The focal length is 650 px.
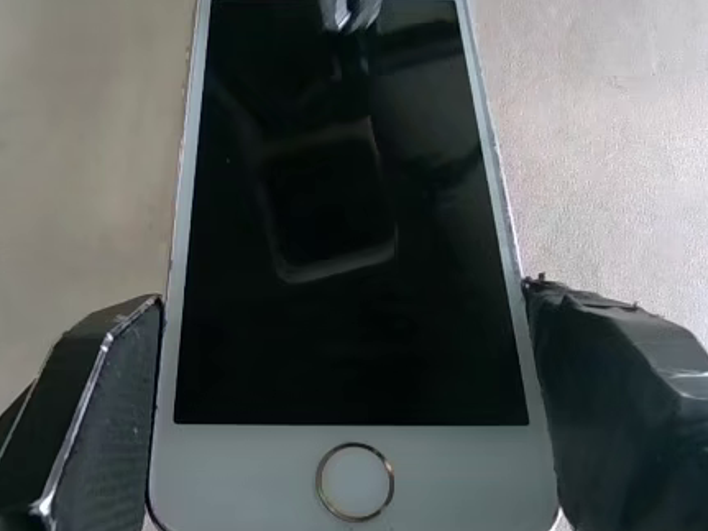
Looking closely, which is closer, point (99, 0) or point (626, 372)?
point (626, 372)

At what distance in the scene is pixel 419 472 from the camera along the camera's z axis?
88 millimetres

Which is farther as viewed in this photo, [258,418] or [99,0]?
[99,0]

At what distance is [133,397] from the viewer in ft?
0.262

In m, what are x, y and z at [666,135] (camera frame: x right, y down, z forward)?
(0.073, -0.030, 0.159)

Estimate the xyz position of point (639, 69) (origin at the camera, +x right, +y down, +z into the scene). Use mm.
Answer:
(69, -48, 165)

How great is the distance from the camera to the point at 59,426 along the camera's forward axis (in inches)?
2.41

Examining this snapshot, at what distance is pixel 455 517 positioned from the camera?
0.282 feet

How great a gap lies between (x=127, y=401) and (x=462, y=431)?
4.5cm

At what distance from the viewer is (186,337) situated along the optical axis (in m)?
0.093

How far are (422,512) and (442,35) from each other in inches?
3.38

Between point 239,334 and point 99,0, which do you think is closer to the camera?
point 239,334

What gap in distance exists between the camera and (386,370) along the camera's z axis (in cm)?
9.4

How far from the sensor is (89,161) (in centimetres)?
12.6

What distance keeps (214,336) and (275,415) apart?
0.049 feet

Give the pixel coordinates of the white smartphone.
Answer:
(342,229)

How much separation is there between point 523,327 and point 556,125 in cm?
7.2

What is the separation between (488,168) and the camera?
0.113 meters
